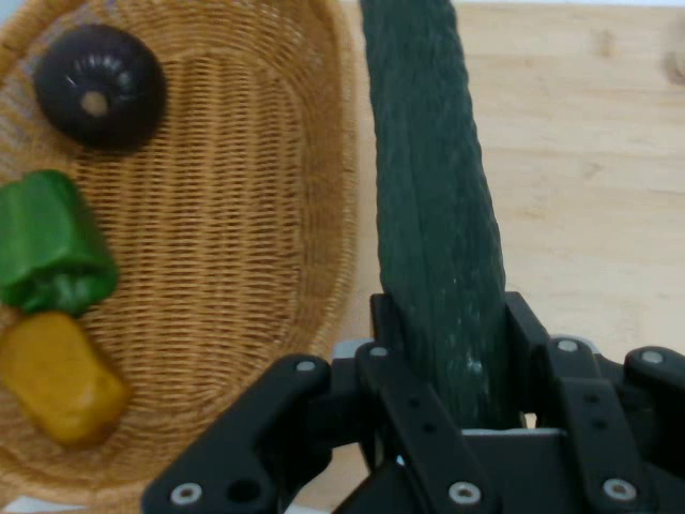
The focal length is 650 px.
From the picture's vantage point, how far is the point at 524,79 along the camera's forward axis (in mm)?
432

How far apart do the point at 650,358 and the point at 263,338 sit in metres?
0.28

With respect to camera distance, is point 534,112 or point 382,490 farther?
point 534,112

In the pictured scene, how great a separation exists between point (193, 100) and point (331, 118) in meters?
0.13

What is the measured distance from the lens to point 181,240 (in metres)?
0.43

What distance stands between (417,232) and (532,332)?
0.04m

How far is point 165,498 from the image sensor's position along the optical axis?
0.331 ft

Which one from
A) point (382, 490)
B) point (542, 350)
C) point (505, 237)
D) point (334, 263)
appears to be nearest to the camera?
point (382, 490)

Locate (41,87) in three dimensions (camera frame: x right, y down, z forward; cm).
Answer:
(-18.9, -10.6, 40.8)

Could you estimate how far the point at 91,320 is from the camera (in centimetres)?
42.0

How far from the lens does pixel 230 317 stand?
15.91 inches

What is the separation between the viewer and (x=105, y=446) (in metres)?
0.38

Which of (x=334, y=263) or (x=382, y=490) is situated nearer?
(x=382, y=490)

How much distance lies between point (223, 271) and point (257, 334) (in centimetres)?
5.0

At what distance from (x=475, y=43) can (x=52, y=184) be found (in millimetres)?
291

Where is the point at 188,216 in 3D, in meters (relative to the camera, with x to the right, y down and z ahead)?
(-0.104, -0.027, 0.437)

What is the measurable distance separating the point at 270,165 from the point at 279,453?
332 mm

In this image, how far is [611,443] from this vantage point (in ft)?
0.34

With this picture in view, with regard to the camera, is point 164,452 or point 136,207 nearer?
point 164,452

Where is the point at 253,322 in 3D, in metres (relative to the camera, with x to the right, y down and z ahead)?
(-0.056, 0.041, 0.400)

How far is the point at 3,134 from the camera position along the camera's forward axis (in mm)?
443

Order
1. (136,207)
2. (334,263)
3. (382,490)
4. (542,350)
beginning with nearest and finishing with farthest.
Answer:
1. (382,490)
2. (542,350)
3. (334,263)
4. (136,207)

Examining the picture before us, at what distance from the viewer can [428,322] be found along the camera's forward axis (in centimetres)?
16.8
